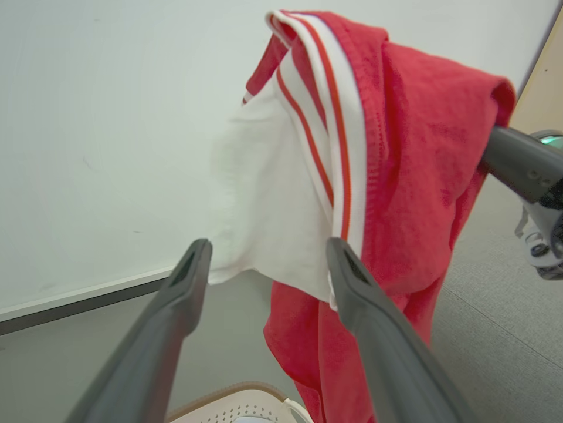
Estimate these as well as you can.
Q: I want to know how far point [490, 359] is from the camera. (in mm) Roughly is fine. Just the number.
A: 390
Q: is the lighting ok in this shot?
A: Yes, it's bright and fairly even, though the white fabric is close to washed out against the pale wall.
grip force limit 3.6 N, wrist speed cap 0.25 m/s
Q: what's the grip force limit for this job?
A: 3.6 N
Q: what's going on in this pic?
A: A red garment with white and red striped trim hangs over a grey bar in front of two gripper fingers, with part of a light-coloured perforated basket below.
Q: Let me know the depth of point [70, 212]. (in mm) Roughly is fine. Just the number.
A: 546
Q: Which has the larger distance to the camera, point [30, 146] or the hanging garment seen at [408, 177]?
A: point [30, 146]
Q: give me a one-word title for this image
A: Laundry
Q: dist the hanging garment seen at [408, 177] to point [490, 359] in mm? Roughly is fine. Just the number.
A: 415
